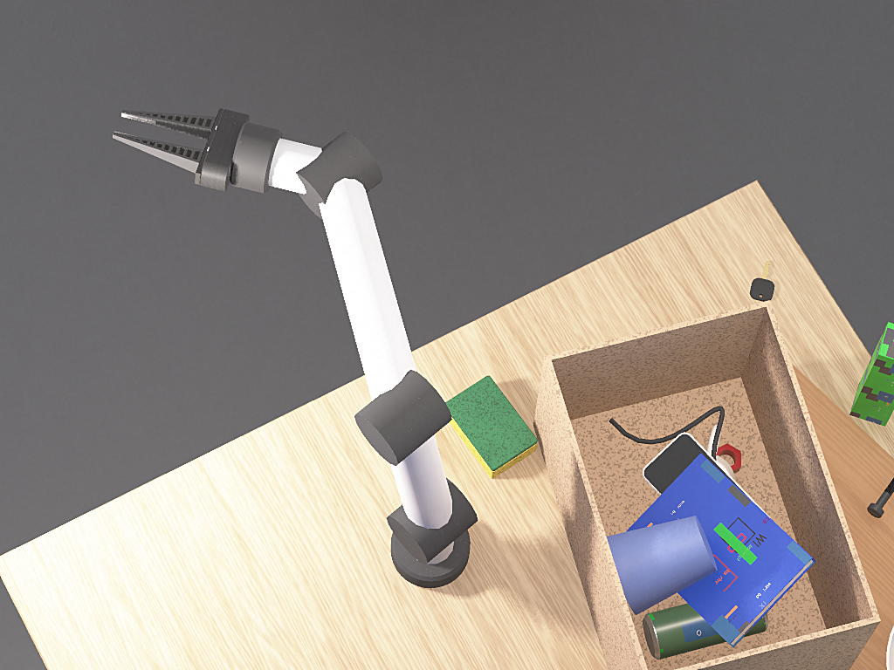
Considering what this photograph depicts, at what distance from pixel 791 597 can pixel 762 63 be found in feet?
4.740

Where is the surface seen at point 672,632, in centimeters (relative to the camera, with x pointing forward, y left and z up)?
(297.0, -25.2, -33.3)

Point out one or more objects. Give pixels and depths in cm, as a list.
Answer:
- cup [661,560]: 284.6 cm
- book [735,549]: 289.4 cm

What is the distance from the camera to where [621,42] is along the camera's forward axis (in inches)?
168.83

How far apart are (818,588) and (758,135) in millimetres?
1356

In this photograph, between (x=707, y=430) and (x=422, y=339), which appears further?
(x=422, y=339)

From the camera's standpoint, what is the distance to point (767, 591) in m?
2.857

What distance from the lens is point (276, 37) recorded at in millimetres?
4275

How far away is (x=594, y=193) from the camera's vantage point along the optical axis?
13.734ft

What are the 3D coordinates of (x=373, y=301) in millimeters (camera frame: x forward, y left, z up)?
(2801, 78, 35)

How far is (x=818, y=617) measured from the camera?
3.035 metres

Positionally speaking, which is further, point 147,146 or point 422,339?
point 422,339

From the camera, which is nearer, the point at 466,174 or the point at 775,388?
the point at 775,388

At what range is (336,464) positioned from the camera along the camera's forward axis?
3093mm

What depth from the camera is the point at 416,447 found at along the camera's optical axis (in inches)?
108.07

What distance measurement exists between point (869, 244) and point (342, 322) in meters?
0.833

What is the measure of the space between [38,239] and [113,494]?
17.20 inches

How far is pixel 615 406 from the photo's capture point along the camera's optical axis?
3.118 m
